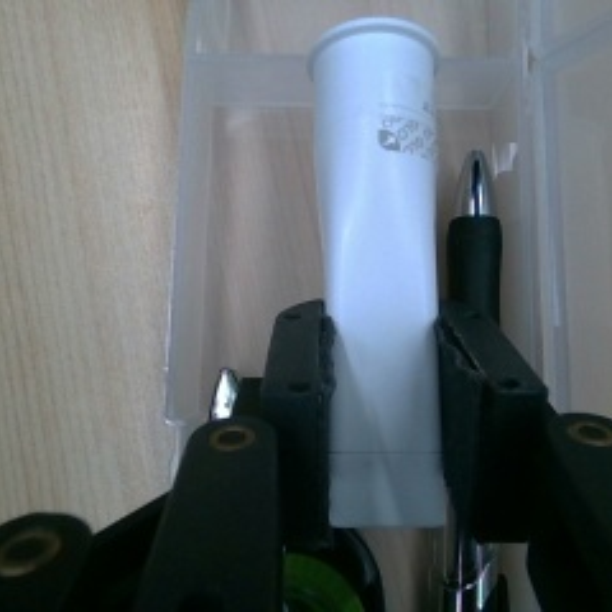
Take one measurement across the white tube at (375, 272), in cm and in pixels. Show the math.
Physical size ~ 1.7 cm
Opposite edges: (324, 273), (434, 272)
Size in pixels = sqrt((434 - 324)**2 + (273 - 272)**2) = 110 px
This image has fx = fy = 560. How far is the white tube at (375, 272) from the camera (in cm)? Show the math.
Depth = focal length * physical size / size in pixels = 560 * 1.7 / 110 = 8.7 cm
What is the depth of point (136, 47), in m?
0.134
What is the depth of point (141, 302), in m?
0.126
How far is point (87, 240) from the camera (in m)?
0.128
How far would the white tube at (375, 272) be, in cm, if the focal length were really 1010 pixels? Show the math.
Depth = focal length * physical size / size in pixels = 1010 * 1.7 / 110 = 15.6 cm
